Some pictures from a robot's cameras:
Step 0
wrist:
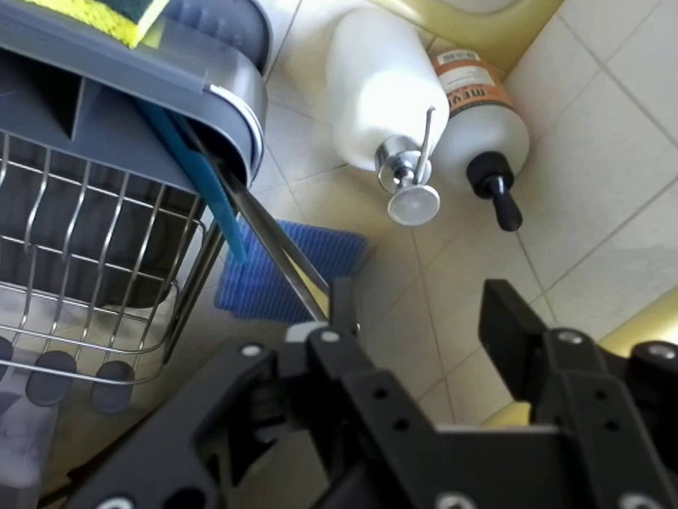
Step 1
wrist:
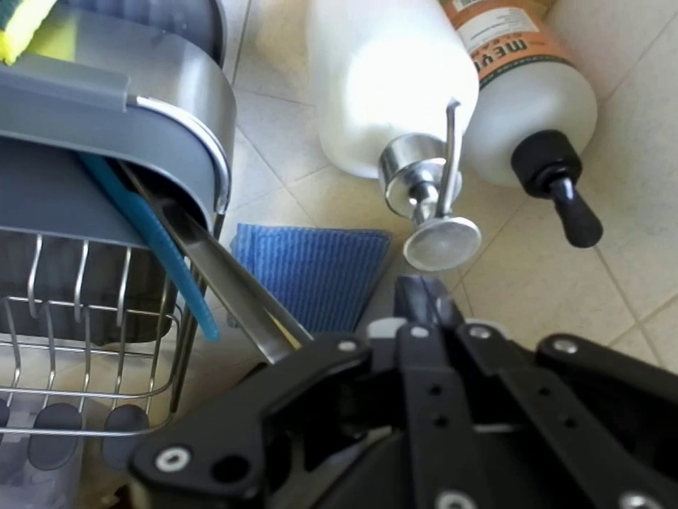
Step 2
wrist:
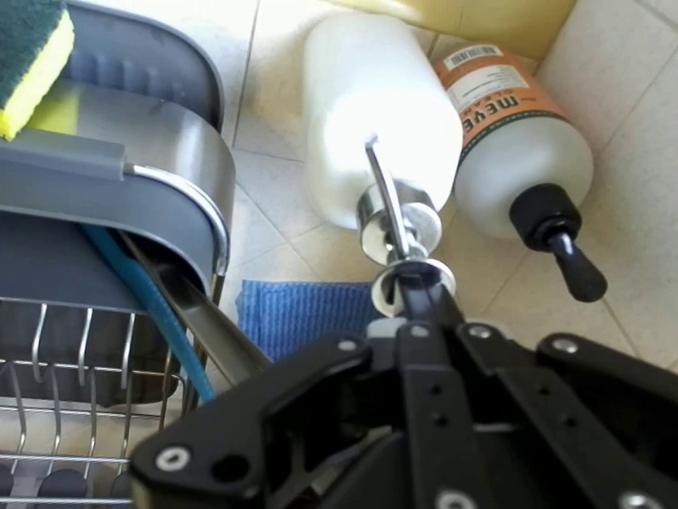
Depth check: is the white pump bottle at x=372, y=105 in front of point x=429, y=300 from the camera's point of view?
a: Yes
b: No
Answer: b
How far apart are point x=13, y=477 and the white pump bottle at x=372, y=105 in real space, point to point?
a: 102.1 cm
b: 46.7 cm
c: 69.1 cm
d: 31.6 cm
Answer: b
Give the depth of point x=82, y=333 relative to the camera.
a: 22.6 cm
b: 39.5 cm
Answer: b
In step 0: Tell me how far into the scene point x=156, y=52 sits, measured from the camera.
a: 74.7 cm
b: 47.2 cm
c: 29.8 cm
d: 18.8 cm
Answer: c
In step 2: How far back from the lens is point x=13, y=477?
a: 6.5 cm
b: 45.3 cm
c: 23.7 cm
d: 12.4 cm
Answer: b
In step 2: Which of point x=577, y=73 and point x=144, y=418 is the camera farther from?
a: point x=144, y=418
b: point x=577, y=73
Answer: a
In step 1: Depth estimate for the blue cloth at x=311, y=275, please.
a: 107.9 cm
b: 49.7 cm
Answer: b
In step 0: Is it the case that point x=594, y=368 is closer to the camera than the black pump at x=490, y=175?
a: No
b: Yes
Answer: b
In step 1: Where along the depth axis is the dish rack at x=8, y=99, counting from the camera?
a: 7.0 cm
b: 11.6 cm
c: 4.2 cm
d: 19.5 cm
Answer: d
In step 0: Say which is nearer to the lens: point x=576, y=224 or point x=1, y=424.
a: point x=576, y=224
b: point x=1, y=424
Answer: a
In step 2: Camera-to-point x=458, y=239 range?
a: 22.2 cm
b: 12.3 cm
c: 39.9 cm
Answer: c
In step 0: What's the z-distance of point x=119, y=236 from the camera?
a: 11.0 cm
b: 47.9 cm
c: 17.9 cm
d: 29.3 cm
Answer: b
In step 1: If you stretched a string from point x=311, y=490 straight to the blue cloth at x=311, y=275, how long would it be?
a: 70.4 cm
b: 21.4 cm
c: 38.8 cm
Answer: c
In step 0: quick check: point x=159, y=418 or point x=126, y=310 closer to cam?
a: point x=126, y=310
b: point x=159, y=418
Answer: b
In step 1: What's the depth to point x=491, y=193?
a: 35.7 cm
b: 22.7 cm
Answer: a
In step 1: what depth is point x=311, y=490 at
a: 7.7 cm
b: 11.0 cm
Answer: b
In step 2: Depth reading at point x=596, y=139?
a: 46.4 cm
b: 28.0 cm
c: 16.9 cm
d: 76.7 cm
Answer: b
